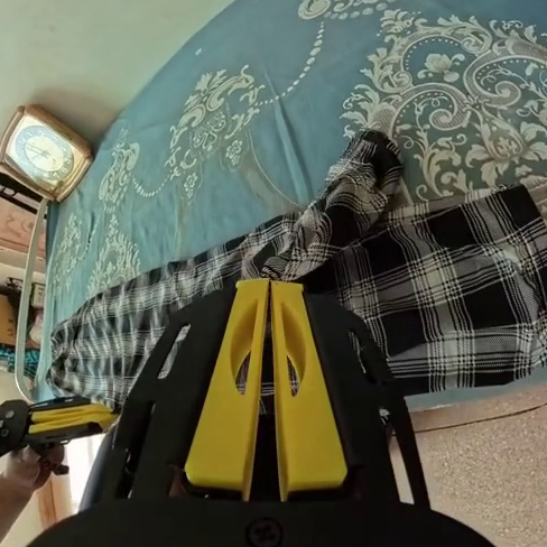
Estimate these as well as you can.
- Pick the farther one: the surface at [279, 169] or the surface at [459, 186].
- That's the surface at [279, 169].
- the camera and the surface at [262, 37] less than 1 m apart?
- Yes.
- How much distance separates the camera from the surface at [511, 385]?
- I'd estimate 0.213 m.
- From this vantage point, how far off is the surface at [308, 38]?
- 0.460 m.
